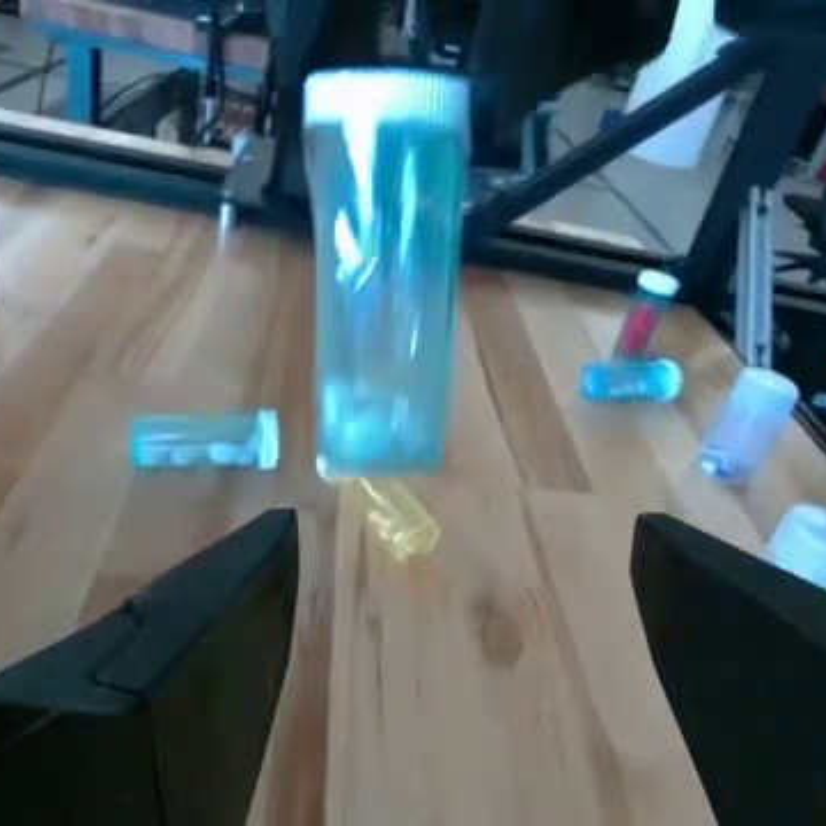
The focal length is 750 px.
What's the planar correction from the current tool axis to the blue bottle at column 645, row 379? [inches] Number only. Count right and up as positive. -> 5.5, -3.3
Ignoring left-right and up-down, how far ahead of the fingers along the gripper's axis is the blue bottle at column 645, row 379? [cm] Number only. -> 36.3
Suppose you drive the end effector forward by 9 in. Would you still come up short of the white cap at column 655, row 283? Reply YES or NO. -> YES
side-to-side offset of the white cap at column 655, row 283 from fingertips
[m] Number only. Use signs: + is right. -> 0.155
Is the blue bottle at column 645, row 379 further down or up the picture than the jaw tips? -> up
